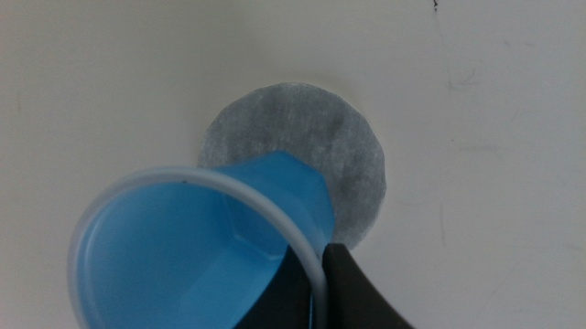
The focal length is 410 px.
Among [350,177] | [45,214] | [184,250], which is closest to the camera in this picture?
[184,250]

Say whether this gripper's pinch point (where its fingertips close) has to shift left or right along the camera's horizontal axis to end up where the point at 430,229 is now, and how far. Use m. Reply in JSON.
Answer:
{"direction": "right", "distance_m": 0.059}

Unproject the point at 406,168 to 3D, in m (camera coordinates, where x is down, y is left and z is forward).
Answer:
(0.001, -0.055, 0.189)

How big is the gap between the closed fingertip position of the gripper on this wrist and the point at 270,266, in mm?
61

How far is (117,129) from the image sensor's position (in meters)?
0.201

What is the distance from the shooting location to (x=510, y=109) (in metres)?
0.181

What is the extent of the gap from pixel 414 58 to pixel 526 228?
9.1cm

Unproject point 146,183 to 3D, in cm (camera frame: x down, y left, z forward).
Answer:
(0.8, 6.5, 19.4)

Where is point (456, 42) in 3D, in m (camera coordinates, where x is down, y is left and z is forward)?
(-0.054, -0.074, 0.180)

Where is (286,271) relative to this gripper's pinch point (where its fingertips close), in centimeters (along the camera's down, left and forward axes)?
(-0.7, 0.8, -2.2)

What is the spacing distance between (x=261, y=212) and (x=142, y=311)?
0.191ft

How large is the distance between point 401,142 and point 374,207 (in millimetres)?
32

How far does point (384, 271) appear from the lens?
195 millimetres

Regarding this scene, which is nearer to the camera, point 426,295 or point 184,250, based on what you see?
point 184,250

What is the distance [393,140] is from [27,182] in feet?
0.596

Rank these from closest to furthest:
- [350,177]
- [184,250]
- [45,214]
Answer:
1. [184,250]
2. [350,177]
3. [45,214]

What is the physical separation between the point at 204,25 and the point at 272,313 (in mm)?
149

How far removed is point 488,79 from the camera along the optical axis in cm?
18.1

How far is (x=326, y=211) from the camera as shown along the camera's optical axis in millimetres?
189

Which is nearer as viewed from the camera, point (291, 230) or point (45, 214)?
point (291, 230)

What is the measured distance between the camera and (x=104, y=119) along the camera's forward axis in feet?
0.660

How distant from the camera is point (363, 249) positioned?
0.195 metres

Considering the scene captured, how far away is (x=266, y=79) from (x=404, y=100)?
0.063 metres

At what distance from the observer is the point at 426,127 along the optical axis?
186 mm

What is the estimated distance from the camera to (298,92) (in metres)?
0.188

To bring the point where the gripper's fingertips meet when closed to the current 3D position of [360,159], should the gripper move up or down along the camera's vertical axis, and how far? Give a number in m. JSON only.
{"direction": "up", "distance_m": 0.035}
